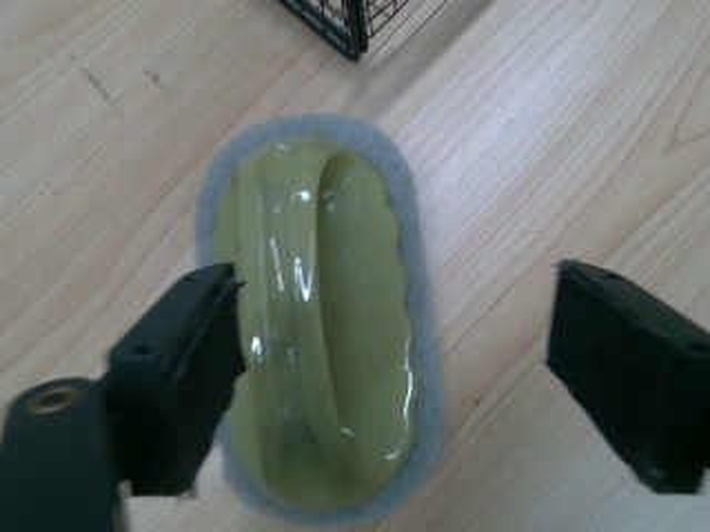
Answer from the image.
How far does the camera sit from the spot at (706, 65) (cm)? No need to be exact.
18 cm
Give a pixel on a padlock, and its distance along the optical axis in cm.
Padlock not visible
Find a green scrubber. Give the pixel, then the depth in cm.
(320, 322), 13 cm
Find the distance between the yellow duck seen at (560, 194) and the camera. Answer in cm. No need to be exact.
Yellow duck not found
